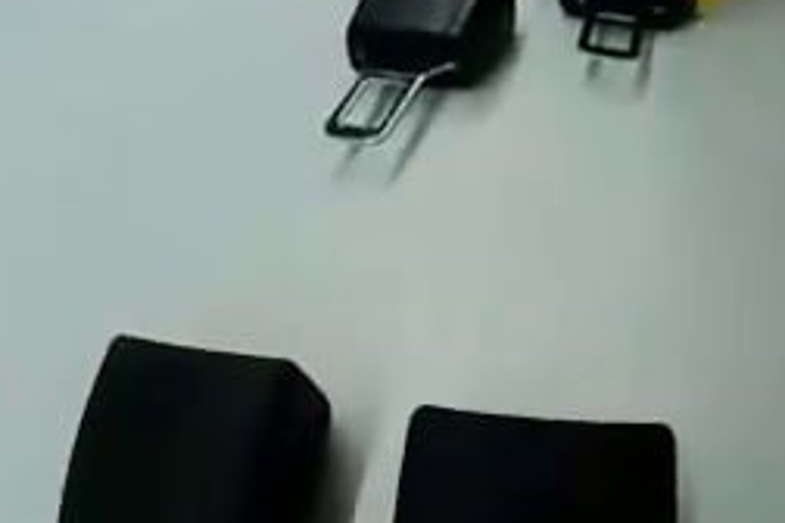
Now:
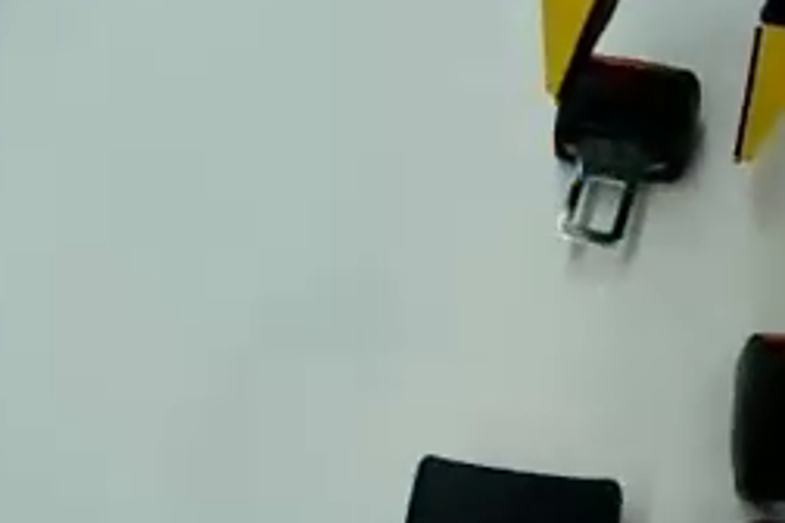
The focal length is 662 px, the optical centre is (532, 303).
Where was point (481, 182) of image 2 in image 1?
[282, 92]
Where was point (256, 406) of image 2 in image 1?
[29, 311]
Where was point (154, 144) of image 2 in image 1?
[8, 81]
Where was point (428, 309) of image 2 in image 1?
[199, 213]
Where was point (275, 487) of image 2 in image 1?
[28, 390]
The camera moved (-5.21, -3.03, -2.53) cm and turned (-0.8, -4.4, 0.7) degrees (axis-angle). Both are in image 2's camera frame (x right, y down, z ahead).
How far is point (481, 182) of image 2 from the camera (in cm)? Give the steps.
Match in image 1: (282, 92)
Lens distortion: too large to triangulate
Estimated depth: about 23.8 cm
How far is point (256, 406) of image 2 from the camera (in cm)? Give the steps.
Match in image 1: (29, 311)
Lens distortion: too large to triangulate
Estimated depth: about 19.3 cm
